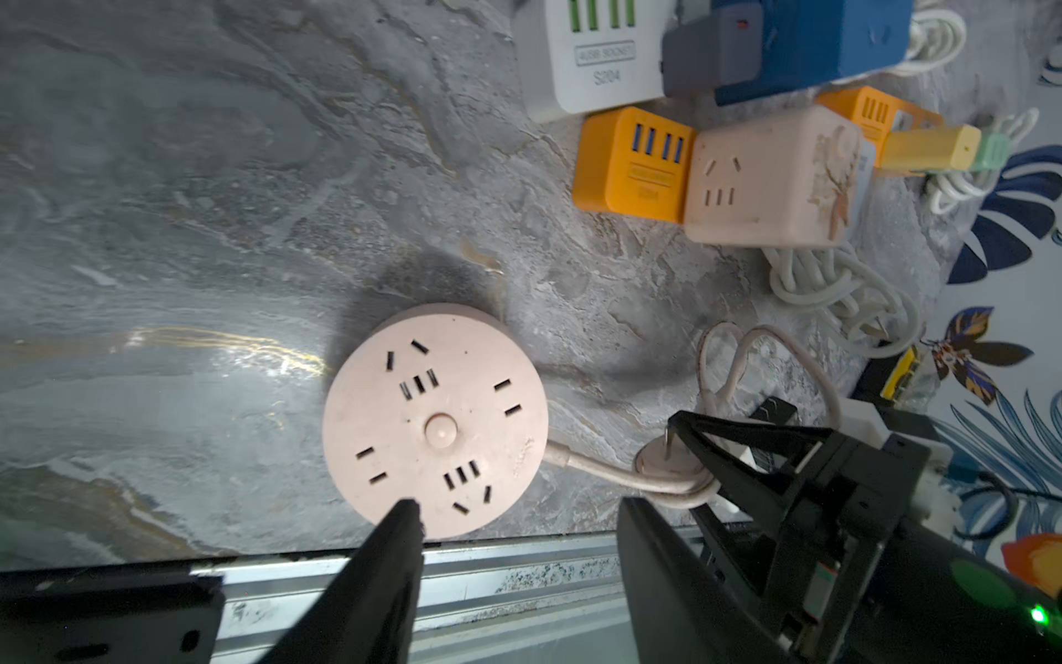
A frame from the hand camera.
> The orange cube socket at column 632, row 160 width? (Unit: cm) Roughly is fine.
Approximately 6 cm.
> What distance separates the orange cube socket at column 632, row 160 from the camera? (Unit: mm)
Maybe 191 mm.
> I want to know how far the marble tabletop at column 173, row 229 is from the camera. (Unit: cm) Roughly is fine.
Its depth is about 14 cm.
